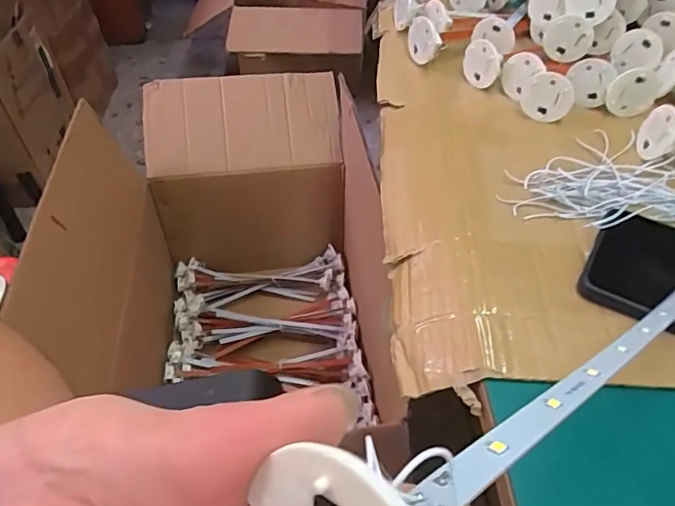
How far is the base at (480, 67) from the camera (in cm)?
45.2
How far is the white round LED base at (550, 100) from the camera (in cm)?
41.4
